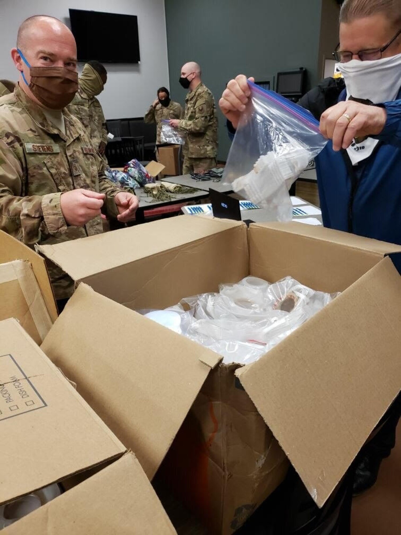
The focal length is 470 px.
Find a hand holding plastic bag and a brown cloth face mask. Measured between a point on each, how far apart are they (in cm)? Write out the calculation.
Hand holding plastic bag: at (271, 151), depth ≈ 110.2 cm
Brown cloth face mask: at (53, 85), depth ≈ 132.0 cm
Offset in the image plane ≈ 62.3 cm
Depth offset = 132.0 - 110.2 = 21.8 cm
Distance = √(offset in the image plane² + depth offset²) = √(62.3² + 21.8²) = 66.0 cm
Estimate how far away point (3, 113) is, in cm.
128.5
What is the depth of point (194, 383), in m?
0.675
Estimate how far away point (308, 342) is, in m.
0.734
